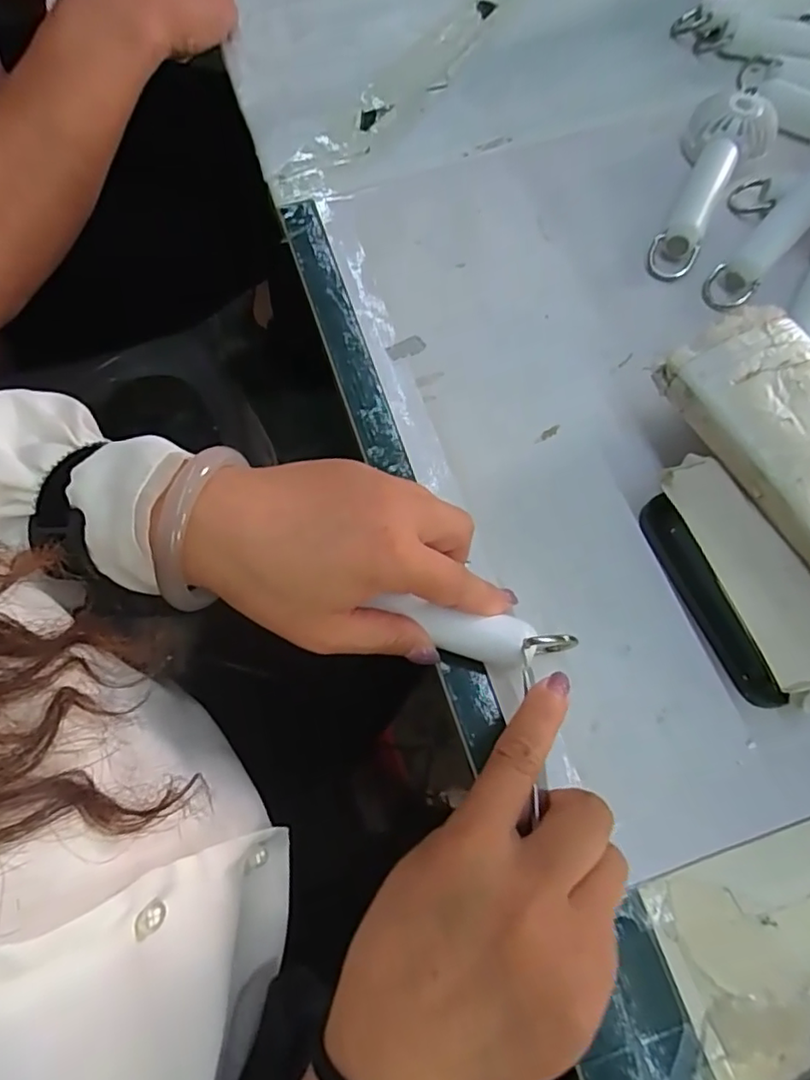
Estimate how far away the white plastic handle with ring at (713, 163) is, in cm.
40.1
